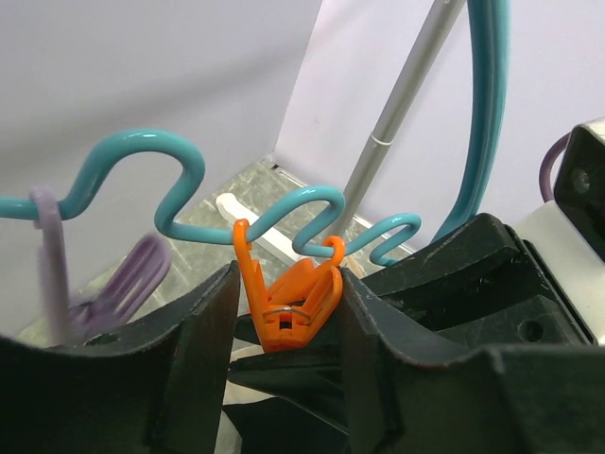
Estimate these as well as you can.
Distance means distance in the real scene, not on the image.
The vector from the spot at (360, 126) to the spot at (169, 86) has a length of 0.37m.
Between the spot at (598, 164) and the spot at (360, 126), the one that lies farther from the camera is the spot at (360, 126).
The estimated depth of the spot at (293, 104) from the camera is 0.70m.
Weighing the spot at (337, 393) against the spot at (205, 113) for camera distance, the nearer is the spot at (337, 393).
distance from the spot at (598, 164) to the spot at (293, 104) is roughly 0.62m
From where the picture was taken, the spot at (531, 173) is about 0.57m away.
